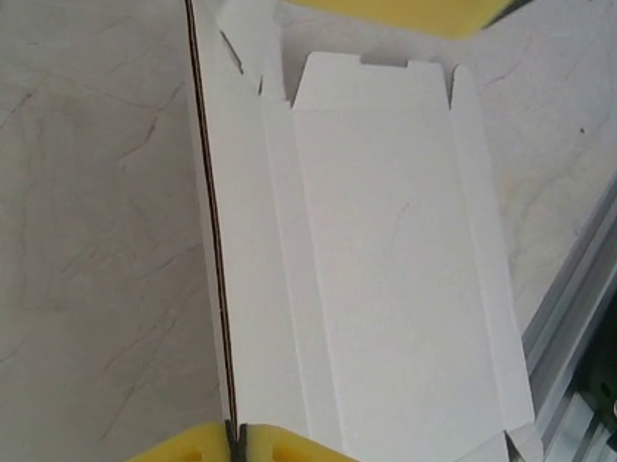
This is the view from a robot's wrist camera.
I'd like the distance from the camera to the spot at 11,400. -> Somewhere near 20.8 centimeters.
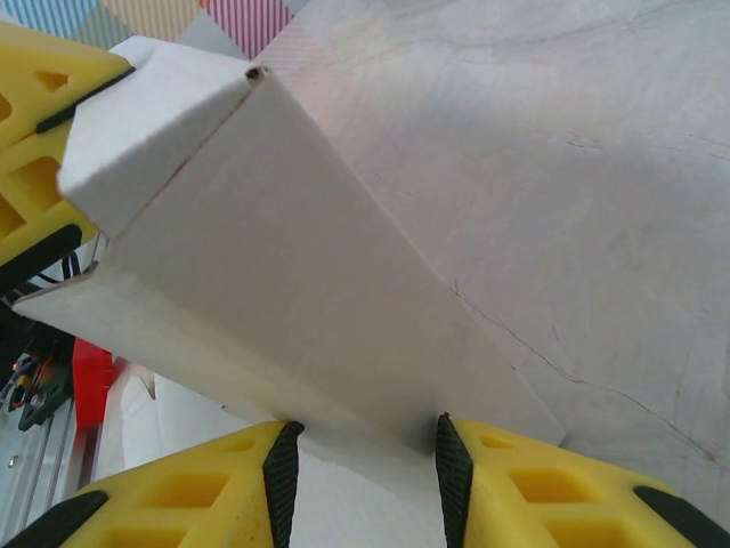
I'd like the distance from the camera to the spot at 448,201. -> Somewhere near 21.7 centimeters.
